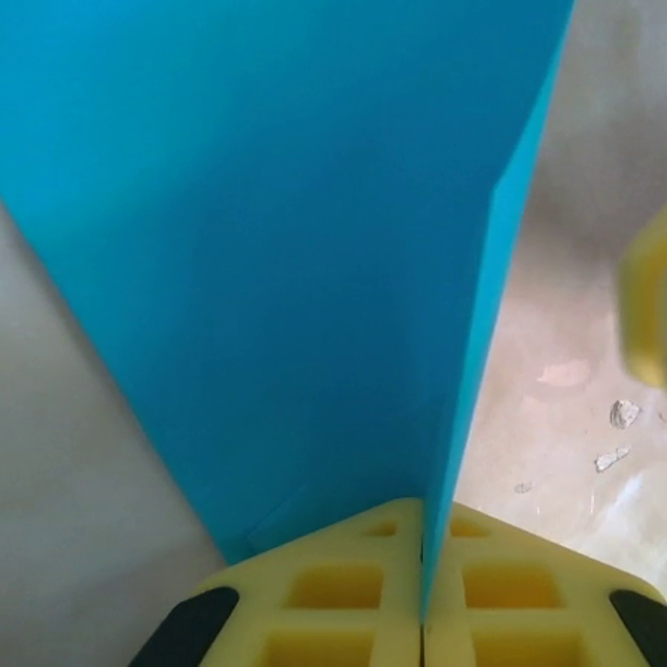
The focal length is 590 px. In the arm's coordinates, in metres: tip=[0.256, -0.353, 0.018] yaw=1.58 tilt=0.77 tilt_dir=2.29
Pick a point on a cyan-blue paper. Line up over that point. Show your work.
Cyan-blue paper: at (258, 160)
Going straight down, the gripper lands at: (410, 521)
Offset right in the image ≈ -0.026 m
Offset up in the image ≈ 0.056 m
Image right, in the arm's axes = (cos(yaw), sin(yaw)) = (cos(1.58), sin(1.58)) = (-0.009, 1.000)
Image up, in the arm's axes = (-sin(yaw), cos(yaw)) = (-1.000, -0.009)
Move = offset right × image right + offset up × image up = -0.026 × (-0.009, 1.000) + 0.056 × (-1.000, -0.009) = (-0.056, -0.027) m
Goal = tip + move = (0.256, -0.353) + (-0.056, -0.027) = (0.200, -0.380) m
Distance to move = √((-0.056)² + (-0.027)²) = 0.062 m
Lined up to begin with (within 0.02 m)? 0.062 ≥ 0.02, so no
